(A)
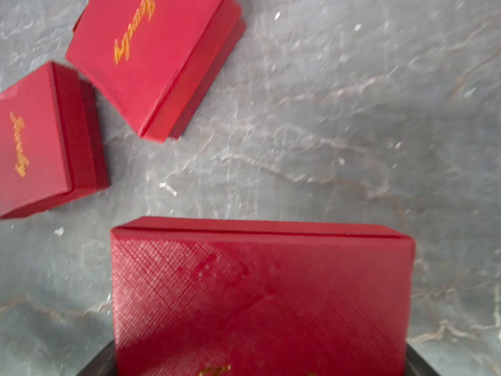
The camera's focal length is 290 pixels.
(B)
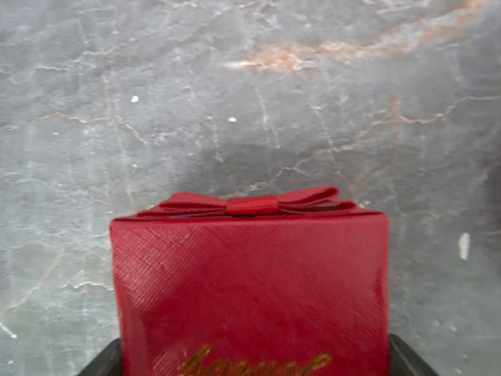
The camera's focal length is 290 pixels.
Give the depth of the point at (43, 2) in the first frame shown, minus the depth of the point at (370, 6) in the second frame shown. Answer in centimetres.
14.0

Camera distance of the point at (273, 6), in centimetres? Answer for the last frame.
11.8

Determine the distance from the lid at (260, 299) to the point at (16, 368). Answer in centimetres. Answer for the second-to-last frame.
31.4

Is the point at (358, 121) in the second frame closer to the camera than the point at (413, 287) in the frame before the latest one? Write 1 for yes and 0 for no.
1

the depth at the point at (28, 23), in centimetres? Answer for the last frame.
14.4

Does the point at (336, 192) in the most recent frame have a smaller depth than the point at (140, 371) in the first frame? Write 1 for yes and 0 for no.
0

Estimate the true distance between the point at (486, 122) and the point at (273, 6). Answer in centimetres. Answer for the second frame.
9.1

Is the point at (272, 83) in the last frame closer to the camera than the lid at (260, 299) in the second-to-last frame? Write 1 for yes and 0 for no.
0

